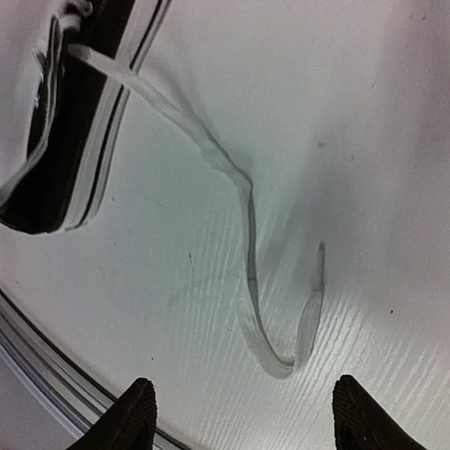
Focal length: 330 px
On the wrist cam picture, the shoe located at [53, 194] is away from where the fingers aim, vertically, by twenty-eight millimetres up.
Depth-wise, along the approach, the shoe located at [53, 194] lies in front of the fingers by one hundred five millimetres.
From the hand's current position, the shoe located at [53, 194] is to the left.
